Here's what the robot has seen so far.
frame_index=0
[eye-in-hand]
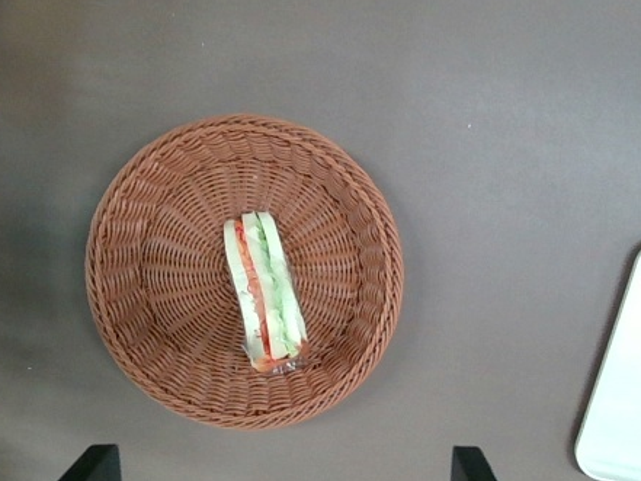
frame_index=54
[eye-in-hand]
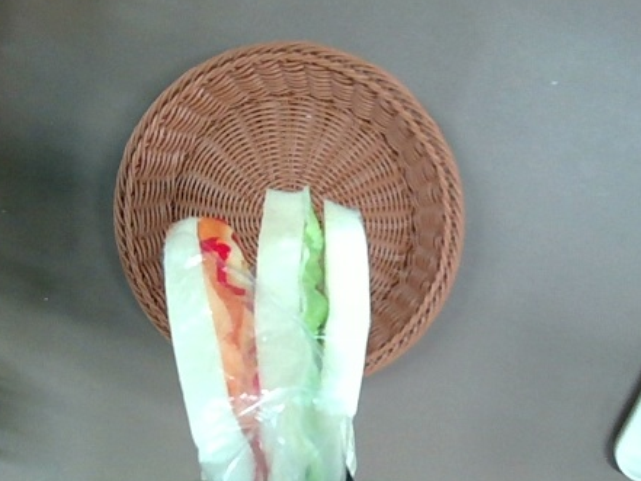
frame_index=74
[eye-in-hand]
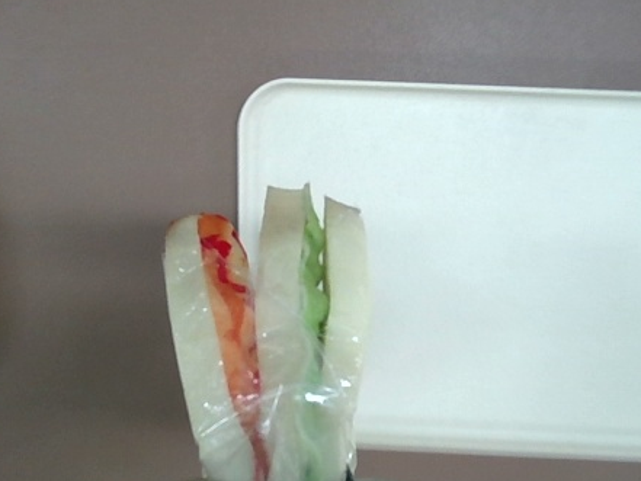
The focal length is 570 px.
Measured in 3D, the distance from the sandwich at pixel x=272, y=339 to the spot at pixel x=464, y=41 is 311 millimeters.
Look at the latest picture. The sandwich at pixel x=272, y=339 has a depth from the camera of 133 millimeters.
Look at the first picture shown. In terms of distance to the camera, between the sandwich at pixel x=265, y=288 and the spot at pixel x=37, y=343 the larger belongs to the spot at pixel x=37, y=343.
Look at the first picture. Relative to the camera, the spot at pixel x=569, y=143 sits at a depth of 547 millimeters.
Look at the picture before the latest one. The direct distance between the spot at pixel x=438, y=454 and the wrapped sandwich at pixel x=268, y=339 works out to 485 millimeters.
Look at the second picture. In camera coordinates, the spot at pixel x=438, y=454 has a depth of 558 millimeters.
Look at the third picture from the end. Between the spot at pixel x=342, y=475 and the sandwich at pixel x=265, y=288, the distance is 239 millimeters.
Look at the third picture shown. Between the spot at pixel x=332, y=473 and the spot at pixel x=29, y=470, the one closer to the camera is the spot at pixel x=332, y=473.
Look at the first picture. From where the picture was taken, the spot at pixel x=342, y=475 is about 591 millimeters away.
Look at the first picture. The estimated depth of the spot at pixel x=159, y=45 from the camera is 551 millimeters.
